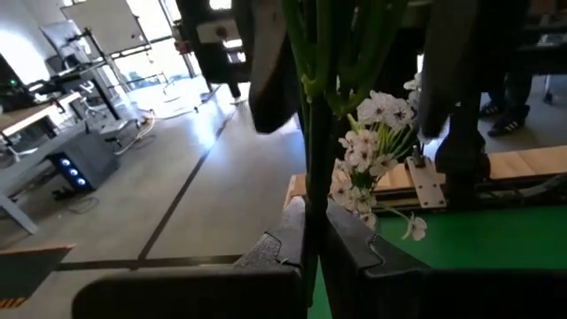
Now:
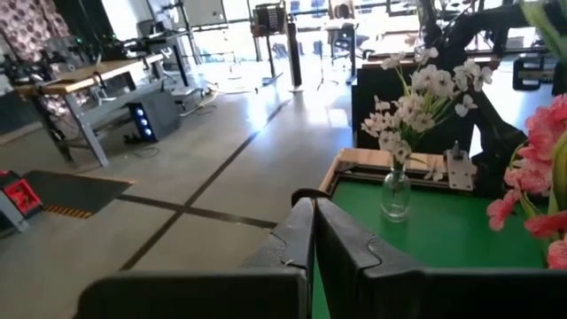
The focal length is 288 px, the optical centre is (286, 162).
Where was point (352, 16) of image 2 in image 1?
hidden
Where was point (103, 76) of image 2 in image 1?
[6, 132]
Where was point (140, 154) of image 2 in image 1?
[76, 209]
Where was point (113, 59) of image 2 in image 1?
[18, 108]
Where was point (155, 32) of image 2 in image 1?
[68, 67]
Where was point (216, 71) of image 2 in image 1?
[149, 96]
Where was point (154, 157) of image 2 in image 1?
[94, 209]
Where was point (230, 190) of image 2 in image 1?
[187, 228]
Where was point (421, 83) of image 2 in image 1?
[371, 119]
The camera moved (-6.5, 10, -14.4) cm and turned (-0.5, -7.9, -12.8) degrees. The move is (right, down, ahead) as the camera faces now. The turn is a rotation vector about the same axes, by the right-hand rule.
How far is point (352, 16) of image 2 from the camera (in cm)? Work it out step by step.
Same point in image 1: hidden, so can't triangulate
Estimated depth ≈ 413.9 cm
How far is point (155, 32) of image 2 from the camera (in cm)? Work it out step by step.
Same point in image 1: (68, 67)
Lens distortion: small
Corrected for the turn = (68, 67) rotated by (0.5, 7.9, 12.8) degrees = (148, 34)
Disparity in x = 148 - 155 = -7 px, too small to triangulate
Estimated depth ≈ 385.3 cm
